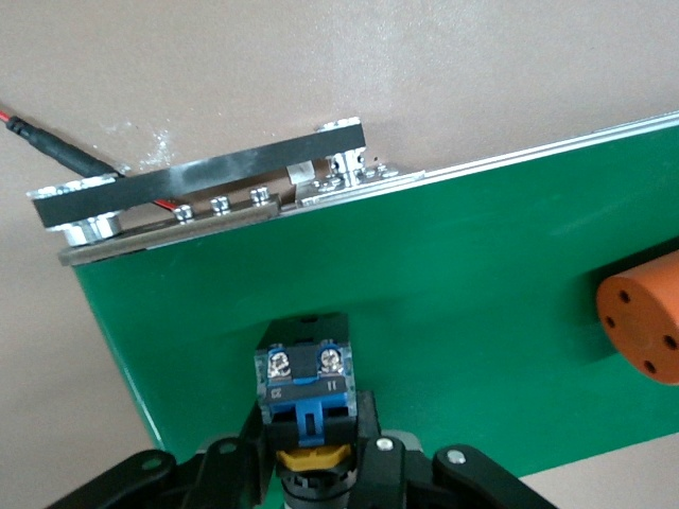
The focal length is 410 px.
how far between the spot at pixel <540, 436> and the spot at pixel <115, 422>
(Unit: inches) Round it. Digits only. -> 9
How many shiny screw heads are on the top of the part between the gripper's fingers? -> There are two shiny screw heads.
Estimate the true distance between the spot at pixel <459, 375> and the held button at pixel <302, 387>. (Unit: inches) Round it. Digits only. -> 3
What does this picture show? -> A black gripper holds a blue, black and yellow electrical part above a green conveyor-like surface, with an orange cylinder to the right and a black drive belt along the far edge.
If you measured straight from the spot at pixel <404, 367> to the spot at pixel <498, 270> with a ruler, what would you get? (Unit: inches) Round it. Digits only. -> 2
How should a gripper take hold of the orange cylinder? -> Around its curved sides
